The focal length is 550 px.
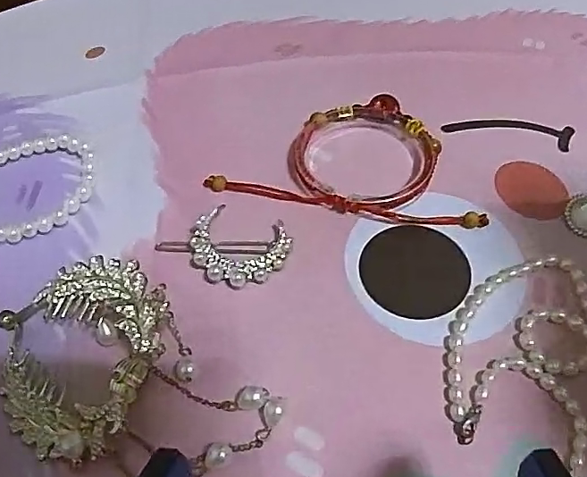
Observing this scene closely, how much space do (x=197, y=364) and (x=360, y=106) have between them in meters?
0.137

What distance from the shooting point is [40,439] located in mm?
162

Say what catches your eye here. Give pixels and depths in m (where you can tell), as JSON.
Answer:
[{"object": "pearl bracelet", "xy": [21, 188]}, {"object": "crescent hair clip", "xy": [237, 252], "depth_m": 0.206}, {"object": "long pearl necklace", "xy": [540, 355]}, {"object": "red cord bracelet", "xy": [365, 150]}, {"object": "counter", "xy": [530, 7], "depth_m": 0.330}, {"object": "gold leaf-shaped hair comb", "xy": [82, 355], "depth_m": 0.182}]

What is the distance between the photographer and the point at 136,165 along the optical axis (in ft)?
0.787

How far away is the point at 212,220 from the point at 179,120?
0.069 m

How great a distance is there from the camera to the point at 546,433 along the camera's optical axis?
15.7cm

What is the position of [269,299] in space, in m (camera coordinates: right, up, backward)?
(-0.009, -0.021, -0.193)

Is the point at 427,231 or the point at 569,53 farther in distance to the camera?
the point at 569,53

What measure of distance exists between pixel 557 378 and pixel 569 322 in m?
0.023

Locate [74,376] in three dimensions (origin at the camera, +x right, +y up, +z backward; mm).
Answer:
(-77, -46, -177)

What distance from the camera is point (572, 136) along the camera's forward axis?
0.245 meters

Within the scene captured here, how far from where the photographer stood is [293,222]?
0.214m

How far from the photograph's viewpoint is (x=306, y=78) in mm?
273

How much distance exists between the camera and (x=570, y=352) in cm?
17.4

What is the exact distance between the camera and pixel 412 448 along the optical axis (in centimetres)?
15.7

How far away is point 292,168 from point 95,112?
0.114 meters

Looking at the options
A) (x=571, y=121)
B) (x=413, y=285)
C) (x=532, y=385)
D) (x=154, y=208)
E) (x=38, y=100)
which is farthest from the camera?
(x=38, y=100)

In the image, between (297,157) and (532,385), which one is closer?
(532,385)
